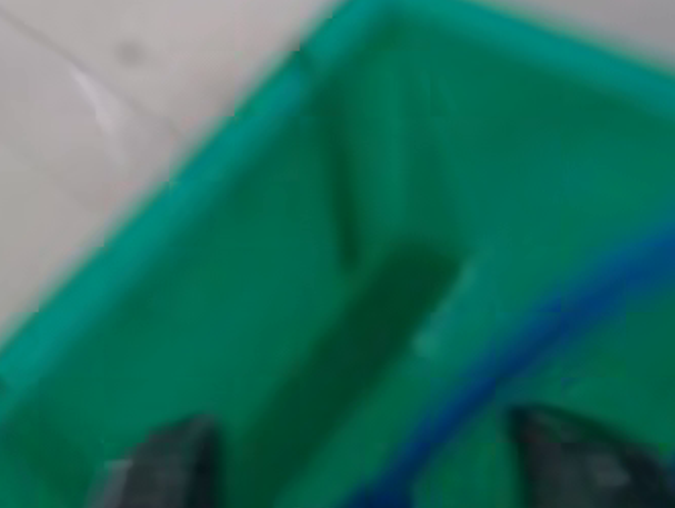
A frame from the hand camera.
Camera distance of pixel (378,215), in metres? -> 0.209
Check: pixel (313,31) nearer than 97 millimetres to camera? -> no
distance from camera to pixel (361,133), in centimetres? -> 18.9
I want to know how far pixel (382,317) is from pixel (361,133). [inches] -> 2.0
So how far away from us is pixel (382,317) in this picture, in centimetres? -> 21.3
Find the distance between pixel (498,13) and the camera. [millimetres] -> 183
